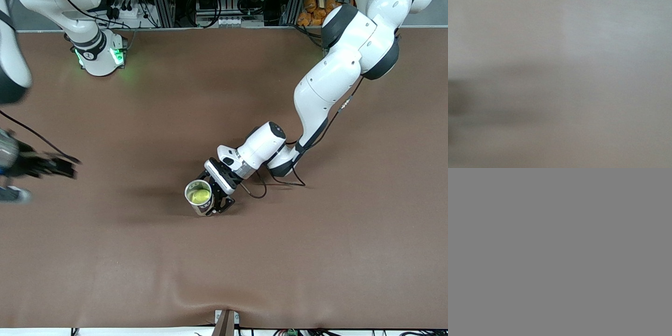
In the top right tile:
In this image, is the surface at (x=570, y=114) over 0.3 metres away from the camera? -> yes
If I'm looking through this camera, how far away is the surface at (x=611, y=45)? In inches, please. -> The depth is 18.9 inches.
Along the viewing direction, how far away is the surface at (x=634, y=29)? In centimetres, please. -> Roughly 47.4 centimetres.
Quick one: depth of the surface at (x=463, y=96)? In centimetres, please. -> I'd say 50.2 centimetres.
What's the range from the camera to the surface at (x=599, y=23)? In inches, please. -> The surface at (x=599, y=23) sits about 18.6 inches away.
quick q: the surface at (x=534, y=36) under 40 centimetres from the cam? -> no
